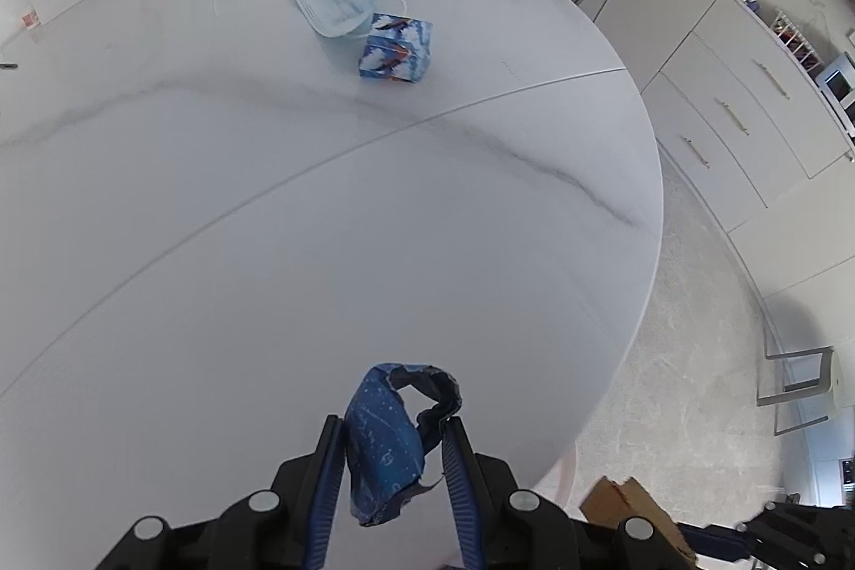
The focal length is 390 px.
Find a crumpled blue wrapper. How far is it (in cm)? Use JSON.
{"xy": [386, 452], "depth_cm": 9.8}
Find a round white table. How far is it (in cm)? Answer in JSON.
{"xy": [211, 233], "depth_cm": 21.4}
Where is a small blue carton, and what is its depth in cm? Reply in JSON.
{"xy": [395, 50], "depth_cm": 21.9}
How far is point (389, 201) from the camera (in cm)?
23.4
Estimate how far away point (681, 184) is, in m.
1.341
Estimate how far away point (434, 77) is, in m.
0.273
